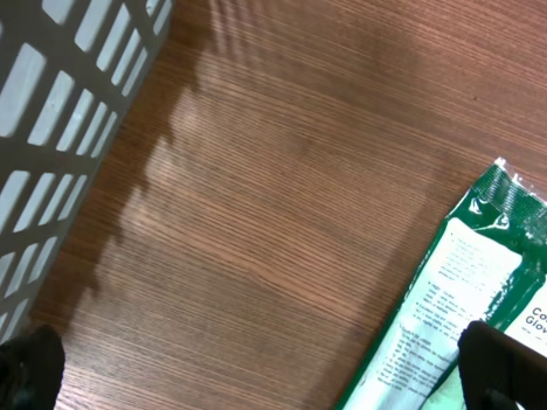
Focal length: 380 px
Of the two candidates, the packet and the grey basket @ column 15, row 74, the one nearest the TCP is the grey basket.
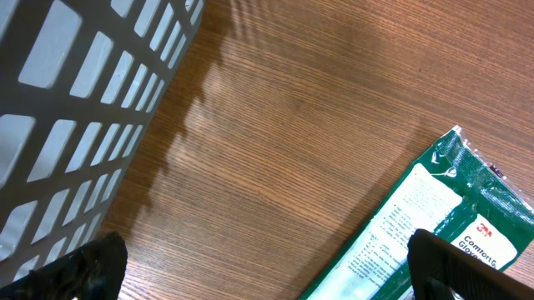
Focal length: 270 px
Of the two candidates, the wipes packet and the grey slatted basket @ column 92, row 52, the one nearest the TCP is the grey slatted basket.
